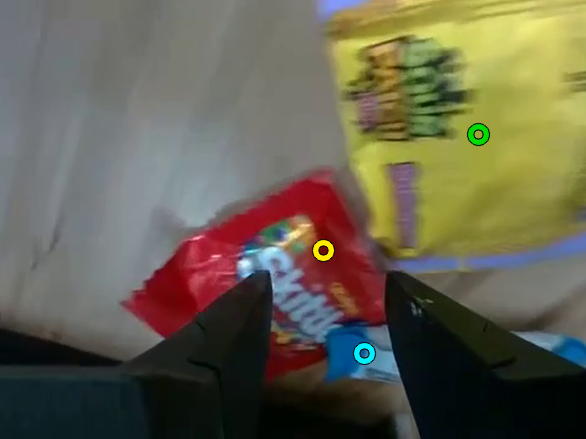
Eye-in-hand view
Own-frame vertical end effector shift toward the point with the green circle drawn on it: up
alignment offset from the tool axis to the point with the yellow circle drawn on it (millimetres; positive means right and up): -3, 8
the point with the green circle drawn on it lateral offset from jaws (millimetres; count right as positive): 28
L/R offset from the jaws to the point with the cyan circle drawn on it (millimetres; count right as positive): 14
